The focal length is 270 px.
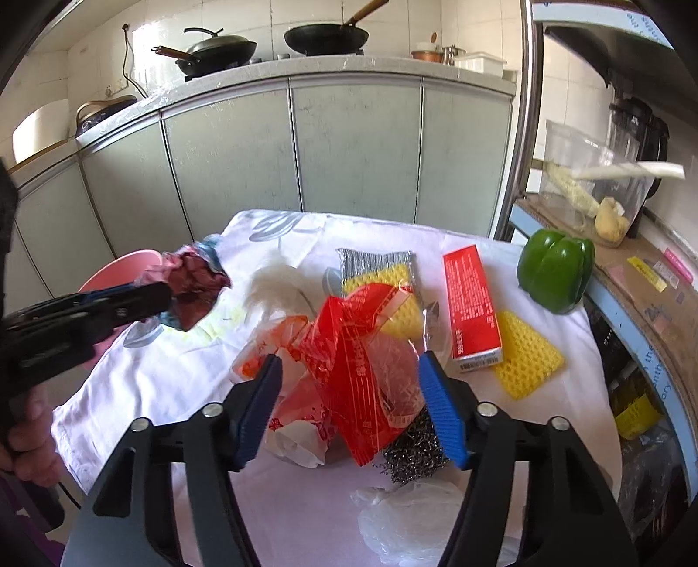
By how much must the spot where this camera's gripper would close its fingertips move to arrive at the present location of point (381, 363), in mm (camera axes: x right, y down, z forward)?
(16, 5, 14)

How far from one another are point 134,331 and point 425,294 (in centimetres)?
32.3

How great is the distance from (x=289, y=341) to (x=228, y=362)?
0.234ft

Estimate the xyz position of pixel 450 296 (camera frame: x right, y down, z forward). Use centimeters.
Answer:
(9.4, 0.8, 23.8)

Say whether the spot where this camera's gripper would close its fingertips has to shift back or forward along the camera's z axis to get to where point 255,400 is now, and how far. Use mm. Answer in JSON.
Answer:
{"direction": "back", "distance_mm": 48}

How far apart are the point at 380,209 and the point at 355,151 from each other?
222 mm

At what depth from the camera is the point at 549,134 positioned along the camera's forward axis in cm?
30.1

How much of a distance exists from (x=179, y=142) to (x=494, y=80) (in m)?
1.032

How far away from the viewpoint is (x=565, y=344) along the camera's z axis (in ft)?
0.667

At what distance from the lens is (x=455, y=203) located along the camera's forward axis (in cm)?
92.9

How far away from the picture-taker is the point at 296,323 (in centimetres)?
20.3

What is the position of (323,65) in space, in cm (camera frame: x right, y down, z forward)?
(-7.2, -60.4, 54.2)

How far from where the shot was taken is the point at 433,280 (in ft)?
0.942

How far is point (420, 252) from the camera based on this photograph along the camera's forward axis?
12.55 inches

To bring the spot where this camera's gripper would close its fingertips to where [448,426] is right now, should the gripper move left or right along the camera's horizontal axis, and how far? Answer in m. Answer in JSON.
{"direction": "right", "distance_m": 0.031}

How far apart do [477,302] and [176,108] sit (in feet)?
2.841

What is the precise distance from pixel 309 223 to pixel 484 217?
898mm

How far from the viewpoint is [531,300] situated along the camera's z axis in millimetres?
255

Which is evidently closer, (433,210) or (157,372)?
(157,372)

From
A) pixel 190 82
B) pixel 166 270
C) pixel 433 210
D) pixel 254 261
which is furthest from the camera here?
pixel 433 210

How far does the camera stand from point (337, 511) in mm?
125

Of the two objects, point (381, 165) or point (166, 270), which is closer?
point (166, 270)

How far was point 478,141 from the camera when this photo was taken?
769 mm

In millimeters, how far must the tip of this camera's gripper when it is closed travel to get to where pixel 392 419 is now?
40

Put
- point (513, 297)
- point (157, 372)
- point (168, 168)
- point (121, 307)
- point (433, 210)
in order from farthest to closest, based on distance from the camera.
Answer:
1. point (433, 210)
2. point (168, 168)
3. point (513, 297)
4. point (157, 372)
5. point (121, 307)

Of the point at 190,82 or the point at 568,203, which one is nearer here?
the point at 568,203

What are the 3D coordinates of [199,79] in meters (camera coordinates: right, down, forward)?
(-0.411, -0.573, 0.481)
